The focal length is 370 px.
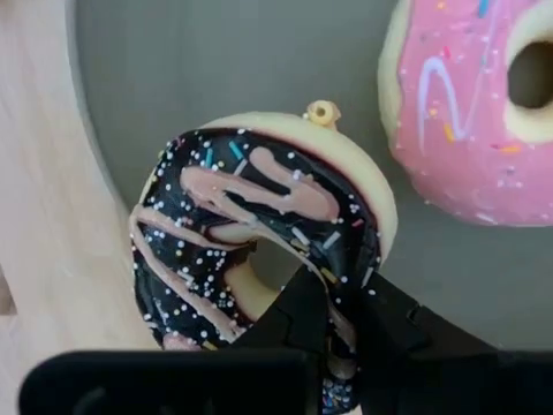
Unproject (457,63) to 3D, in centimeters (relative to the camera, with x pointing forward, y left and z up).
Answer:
(8.3, -4.2, 3.3)

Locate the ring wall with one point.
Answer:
[350, 259]

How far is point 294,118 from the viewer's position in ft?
0.302

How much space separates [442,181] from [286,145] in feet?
0.135

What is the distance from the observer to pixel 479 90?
0.083 meters

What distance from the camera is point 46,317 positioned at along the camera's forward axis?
7.13 inches

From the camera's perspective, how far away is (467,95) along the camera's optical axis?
8.4cm

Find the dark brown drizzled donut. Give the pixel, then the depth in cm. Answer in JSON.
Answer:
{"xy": [214, 213], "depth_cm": 9.6}

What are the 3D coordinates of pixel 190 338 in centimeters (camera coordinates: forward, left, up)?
(10.5, 2.4, -3.6)

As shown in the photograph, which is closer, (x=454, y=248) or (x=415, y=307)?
(x=415, y=307)

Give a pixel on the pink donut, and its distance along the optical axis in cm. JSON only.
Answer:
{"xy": [502, 105], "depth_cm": 8.4}

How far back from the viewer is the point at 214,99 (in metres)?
0.126

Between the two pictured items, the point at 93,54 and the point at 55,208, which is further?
the point at 55,208

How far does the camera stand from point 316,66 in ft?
0.381

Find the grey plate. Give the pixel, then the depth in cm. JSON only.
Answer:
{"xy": [214, 58], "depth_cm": 12.2}

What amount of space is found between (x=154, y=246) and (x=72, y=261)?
87 mm

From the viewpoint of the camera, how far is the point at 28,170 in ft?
0.519

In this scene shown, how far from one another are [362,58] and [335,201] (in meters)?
0.054

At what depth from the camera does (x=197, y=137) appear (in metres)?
0.092

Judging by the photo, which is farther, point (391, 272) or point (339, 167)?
point (391, 272)

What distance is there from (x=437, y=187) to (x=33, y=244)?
0.168 metres
